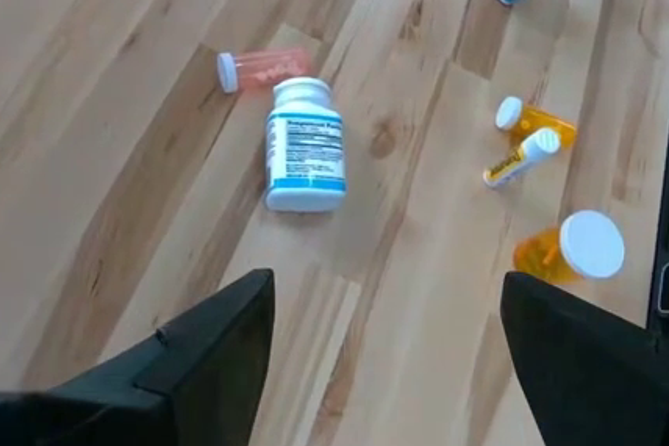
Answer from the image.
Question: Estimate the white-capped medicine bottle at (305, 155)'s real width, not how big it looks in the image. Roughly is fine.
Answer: 0.05 meters

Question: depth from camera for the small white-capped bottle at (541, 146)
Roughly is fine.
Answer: 0.33 meters

